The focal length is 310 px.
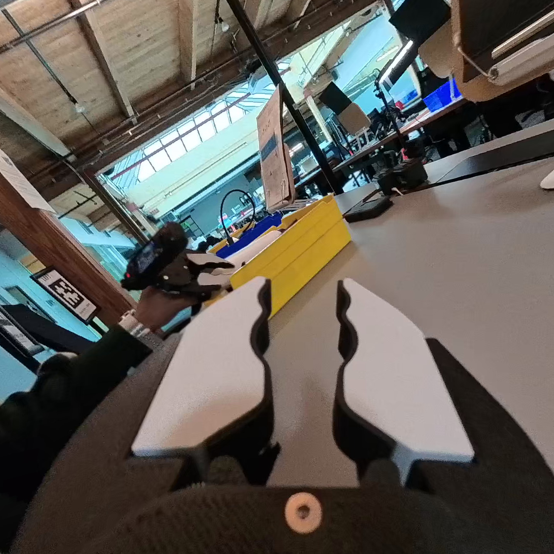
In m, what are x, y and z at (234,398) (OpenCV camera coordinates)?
(-0.010, 0.029, 0.074)

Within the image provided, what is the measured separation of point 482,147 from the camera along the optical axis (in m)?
0.643

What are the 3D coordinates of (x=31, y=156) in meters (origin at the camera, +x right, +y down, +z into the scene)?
(-3.809, -1.855, 5.407)

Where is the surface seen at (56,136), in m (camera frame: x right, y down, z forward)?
(-3.427, -2.178, 5.426)

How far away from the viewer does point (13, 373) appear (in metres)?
3.841

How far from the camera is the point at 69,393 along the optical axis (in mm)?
452

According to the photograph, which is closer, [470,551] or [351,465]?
[470,551]

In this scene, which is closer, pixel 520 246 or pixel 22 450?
pixel 520 246

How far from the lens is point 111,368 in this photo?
1.568 feet

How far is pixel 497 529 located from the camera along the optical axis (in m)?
0.046

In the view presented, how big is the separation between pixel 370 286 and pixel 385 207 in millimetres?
341

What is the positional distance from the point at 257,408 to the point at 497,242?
1.127ft

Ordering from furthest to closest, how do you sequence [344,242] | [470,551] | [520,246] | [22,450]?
[344,242] > [22,450] > [520,246] > [470,551]

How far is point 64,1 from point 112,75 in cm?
98.0

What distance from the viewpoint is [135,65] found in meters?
5.036

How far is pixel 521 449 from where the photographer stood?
2.27 inches

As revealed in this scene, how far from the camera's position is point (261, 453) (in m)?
0.261

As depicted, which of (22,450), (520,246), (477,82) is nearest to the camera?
(520,246)

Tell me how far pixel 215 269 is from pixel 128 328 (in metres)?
0.174

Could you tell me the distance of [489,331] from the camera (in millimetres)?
218

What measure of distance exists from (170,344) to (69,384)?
18.43 inches
